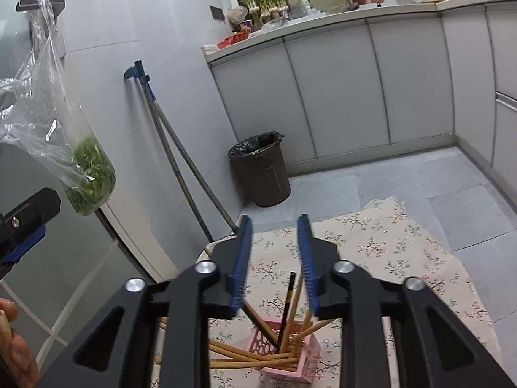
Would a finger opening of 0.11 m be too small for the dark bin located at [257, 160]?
yes
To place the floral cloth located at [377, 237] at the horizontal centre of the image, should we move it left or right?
left
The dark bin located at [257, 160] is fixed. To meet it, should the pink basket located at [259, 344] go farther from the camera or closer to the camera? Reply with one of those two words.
farther
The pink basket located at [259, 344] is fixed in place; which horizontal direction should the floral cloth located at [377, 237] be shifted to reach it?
left
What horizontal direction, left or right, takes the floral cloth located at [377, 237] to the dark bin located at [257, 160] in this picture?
left
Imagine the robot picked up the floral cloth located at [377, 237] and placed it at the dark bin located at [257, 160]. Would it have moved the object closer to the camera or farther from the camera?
farther
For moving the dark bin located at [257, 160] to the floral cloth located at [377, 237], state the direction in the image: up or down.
down
